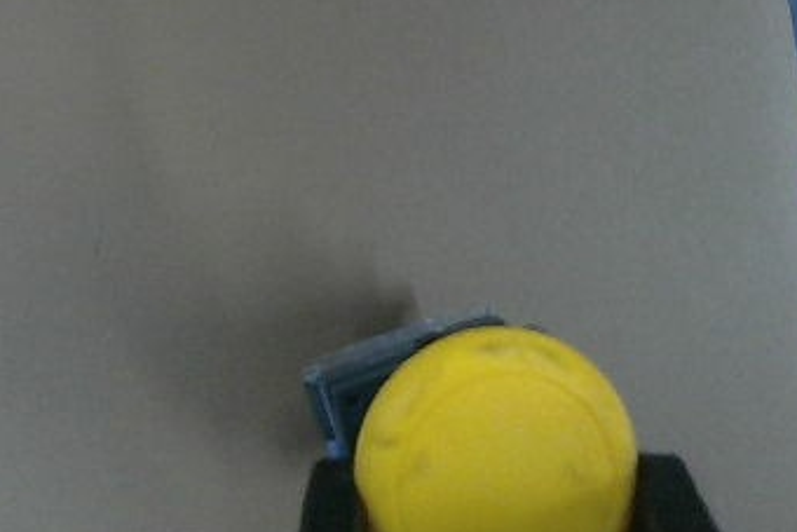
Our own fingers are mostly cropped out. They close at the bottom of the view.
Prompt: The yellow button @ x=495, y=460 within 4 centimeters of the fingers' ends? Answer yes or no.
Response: yes

